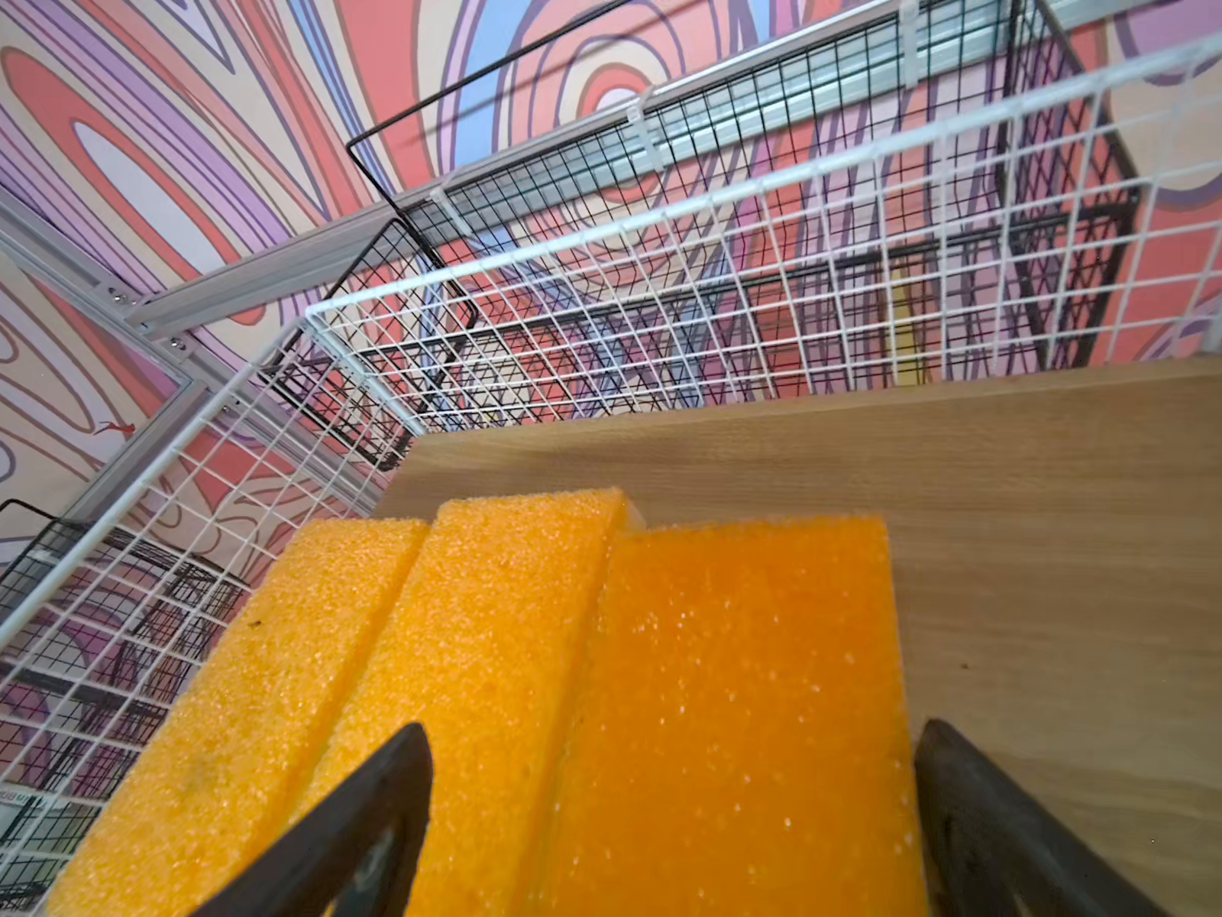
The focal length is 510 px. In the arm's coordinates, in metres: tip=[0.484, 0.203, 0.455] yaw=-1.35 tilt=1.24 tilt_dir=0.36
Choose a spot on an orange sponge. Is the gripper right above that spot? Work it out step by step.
Orange sponge: at (732, 797)
Spot straight below the gripper: (688, 763)
Offset right in the picture ≈ 0.008 m
Offset up in the picture ≈ -0.006 m
Picture right, in the arm's axes = (cos(yaw), sin(yaw)) = (cos(-1.35), sin(-1.35)) = (0.219, -0.976)
Picture up, in the arm's axes = (-sin(yaw), cos(yaw)) = (0.976, 0.219)
Move = offset right × picture right + offset up × picture up = 0.008 × (0.219, -0.976) + (-0.006) × (0.976, 0.219) = (-0.004, -0.009) m
New position = tip + move = (0.484, 0.203) + (-0.004, -0.009) = (0.480, 0.194) m
Distance to move = √((-0.004)² + (-0.009)²) = 0.010 m
Lined up (within 0.02 m)? 0.010 < 0.02, so yes
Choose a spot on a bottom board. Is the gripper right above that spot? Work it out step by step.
Bottom board: at (1140, 635)
Spot straight below the gripper: (688, 763)
Offset right in the picture ≈ 0.088 m
Offset up in the picture ≈ 0.017 m
Picture right, in the arm's axes = (cos(yaw), sin(yaw)) = (cos(-1.35), sin(-1.35)) = (0.219, -0.976)
Picture up, in the arm's axes = (-sin(yaw), cos(yaw)) = (0.976, 0.219)
Move = offset right × picture right + offset up × picture up = 0.088 × (0.219, -0.976) + 0.017 × (0.976, 0.219) = (0.036, -0.082) m
New position = tip + move = (0.484, 0.203) + (0.036, -0.082) = (0.520, 0.121) m
Distance to move = √(0.036² + (-0.082)²) = 0.090 m
Lined up (within 0.02 m)? 0.090 ≥ 0.02, so no
